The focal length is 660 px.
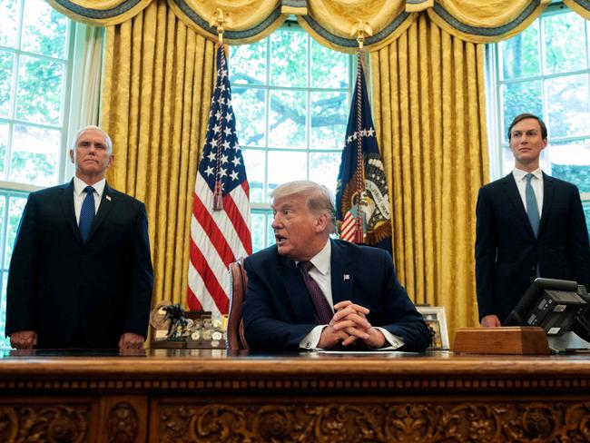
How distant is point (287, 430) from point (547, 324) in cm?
105

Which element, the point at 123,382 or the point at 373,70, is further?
the point at 373,70

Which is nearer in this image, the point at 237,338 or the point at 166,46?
the point at 237,338

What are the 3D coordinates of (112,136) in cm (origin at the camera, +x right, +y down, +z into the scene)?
(-128, -59, 462)

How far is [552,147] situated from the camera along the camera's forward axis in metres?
5.17

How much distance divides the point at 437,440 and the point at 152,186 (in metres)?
3.81

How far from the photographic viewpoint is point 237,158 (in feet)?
15.5

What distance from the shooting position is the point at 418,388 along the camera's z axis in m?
1.08

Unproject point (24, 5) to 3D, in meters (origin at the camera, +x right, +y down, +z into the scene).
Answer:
(-1.94, -1.55, 4.73)

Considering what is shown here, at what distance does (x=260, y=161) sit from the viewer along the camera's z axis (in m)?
5.23

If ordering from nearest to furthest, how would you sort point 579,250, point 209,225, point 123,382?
point 123,382 < point 579,250 < point 209,225

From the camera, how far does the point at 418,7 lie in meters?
4.96

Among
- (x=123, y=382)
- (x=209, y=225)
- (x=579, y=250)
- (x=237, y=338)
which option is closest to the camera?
(x=123, y=382)

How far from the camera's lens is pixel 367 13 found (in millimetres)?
5086

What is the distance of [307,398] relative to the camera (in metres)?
1.06

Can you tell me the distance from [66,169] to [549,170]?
143 inches

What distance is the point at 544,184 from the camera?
140 inches

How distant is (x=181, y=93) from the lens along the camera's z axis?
4.79 meters

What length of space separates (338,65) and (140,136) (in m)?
1.77

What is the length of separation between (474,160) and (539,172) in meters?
1.33

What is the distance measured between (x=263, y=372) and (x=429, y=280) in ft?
12.8

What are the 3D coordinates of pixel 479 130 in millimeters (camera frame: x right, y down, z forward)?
(1399, -691, 5000)

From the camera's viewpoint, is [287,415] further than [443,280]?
No
